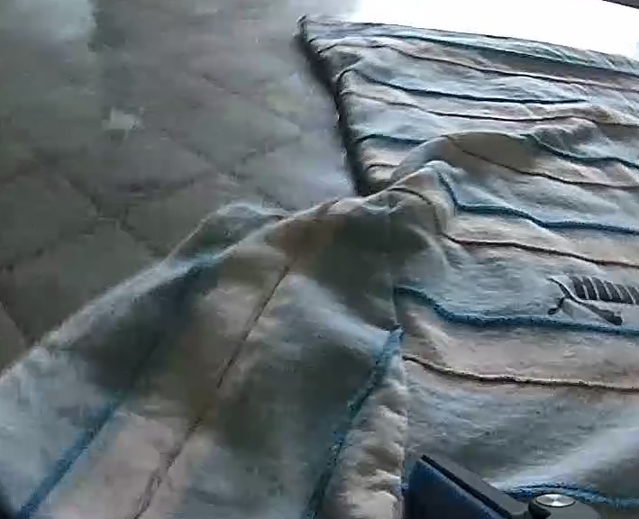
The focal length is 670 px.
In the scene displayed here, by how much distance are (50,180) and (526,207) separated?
19.7 centimetres

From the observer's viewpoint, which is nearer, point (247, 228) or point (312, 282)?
point (312, 282)

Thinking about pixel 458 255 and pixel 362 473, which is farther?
pixel 458 255

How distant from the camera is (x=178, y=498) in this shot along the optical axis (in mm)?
147

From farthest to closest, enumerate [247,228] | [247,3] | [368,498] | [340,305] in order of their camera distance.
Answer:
1. [247,3]
2. [247,228]
3. [340,305]
4. [368,498]

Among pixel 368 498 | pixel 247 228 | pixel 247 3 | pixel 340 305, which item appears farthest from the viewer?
pixel 247 3

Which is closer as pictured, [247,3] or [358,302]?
[358,302]

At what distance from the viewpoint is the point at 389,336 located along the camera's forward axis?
18.7 centimetres

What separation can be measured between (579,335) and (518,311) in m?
0.022

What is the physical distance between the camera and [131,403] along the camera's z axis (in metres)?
0.167

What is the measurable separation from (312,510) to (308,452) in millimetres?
16

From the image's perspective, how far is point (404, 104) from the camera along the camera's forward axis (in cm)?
32.8

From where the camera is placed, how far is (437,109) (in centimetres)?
33.5

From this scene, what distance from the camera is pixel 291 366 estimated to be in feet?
0.574

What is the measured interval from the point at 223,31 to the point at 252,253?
0.847ft

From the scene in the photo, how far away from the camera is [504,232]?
0.248m

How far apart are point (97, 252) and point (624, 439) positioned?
179mm

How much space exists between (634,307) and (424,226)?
3.26 inches

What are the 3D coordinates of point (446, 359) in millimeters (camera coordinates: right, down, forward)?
(37, 28, 189)

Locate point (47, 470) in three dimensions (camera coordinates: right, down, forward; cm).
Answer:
(-6.4, 5.1, 14.6)

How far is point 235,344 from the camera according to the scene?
179mm

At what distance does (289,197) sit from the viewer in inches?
10.27

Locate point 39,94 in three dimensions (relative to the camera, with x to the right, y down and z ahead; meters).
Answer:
(-0.145, -0.090, 0.326)
